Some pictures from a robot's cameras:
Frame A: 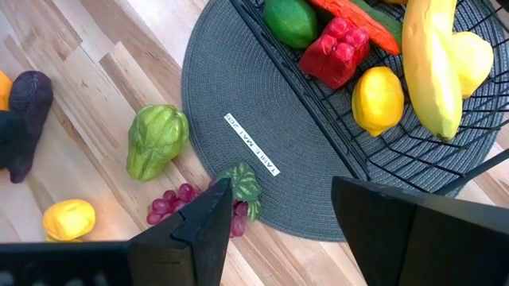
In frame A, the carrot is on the right.
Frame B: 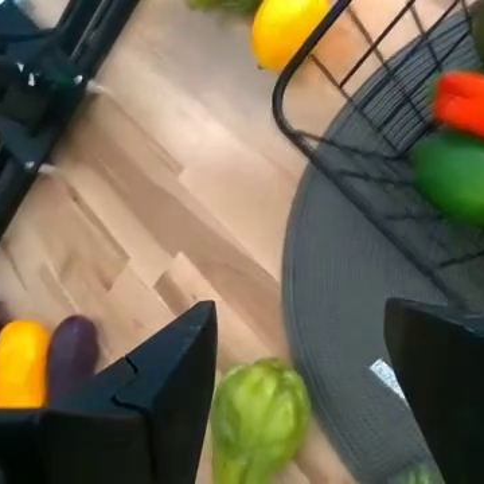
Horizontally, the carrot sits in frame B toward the right.
